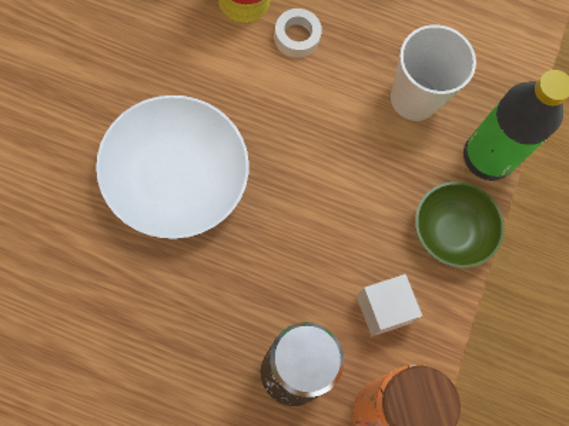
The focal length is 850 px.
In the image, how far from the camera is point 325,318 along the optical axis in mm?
887

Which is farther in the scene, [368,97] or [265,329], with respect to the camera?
[368,97]

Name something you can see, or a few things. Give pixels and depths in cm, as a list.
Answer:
- can (301, 364): 74.9 cm

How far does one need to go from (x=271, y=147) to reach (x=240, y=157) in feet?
0.164

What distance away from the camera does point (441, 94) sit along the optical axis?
87.0 centimetres

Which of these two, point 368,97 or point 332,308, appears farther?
point 368,97

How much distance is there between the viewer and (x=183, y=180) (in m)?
0.911

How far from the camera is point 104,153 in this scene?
2.903 ft

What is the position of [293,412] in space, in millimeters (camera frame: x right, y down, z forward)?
(8, 201, 856)

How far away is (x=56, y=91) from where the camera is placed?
93.0 centimetres

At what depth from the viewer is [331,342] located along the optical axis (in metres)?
0.758

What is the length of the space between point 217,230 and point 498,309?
3.012 ft

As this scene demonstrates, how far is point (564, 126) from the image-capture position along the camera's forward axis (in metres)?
1.794

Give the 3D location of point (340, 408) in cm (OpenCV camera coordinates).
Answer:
(5.6, 19.7, 86.3)

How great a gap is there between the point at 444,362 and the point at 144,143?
392mm

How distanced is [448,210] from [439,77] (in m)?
0.148

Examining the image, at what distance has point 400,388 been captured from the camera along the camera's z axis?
2.388 feet
